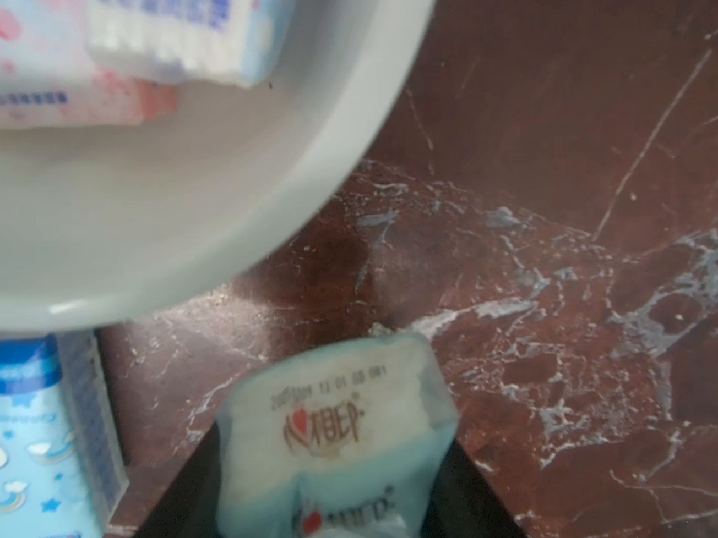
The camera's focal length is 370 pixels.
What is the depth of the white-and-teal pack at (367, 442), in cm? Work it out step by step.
True size ≈ 4.7 cm
Edge pixels: (221, 442), (451, 442)
Apparent size = 451 − 221 = 230 px
Distance from the camera = focal length × true size / apparent size = 370 × 4.7 / 230 = 7.6 cm
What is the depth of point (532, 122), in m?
0.113
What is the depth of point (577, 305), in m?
0.135
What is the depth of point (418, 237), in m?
0.122
